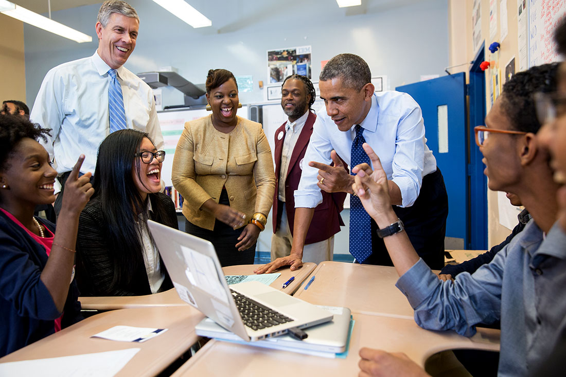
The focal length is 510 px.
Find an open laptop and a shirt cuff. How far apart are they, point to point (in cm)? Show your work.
Open laptop: at (220, 298), depth ≈ 101.4 cm
Shirt cuff: at (418, 283), depth ≈ 117.8 cm
Offset across the image ≈ 43.8 cm
Depth offset = 117.8 - 101.4 = 16.4 cm
Straight-line distance = sqrt(offset across the image^2 + depth offset^2) = sqrt(43.8^2 + 16.4^2) = 46.8 cm
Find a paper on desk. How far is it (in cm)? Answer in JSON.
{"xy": [129, 333], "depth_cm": 117.6}
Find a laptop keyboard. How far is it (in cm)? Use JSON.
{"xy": [258, 313], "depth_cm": 114.6}
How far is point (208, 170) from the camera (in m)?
2.447
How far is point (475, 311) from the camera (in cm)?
114.8
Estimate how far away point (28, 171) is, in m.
1.348
